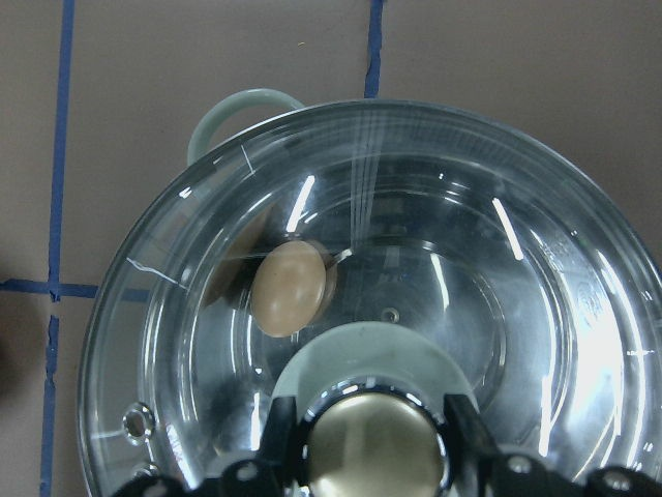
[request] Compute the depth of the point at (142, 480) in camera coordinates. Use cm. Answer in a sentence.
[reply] From the viewpoint of this photo, the point at (142, 480) is 10.4 cm away.
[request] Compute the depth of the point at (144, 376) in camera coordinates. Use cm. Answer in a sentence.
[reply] From the viewpoint of this photo, the point at (144, 376) is 22.1 cm away.
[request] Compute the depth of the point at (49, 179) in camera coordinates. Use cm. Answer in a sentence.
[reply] From the viewpoint of this photo, the point at (49, 179) is 38.2 cm away.
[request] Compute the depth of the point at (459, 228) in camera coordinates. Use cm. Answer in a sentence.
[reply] From the viewpoint of this photo, the point at (459, 228) is 27.2 cm away.
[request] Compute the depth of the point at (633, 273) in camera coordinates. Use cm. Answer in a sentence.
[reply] From the viewpoint of this photo, the point at (633, 273) is 20.3 cm away.
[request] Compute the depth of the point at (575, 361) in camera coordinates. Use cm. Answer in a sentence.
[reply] From the viewpoint of this photo, the point at (575, 361) is 24.6 cm away.
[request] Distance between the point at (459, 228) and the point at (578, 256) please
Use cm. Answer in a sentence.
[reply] Measured point to point, the point at (459, 228) and the point at (578, 256) are 6.6 cm apart.
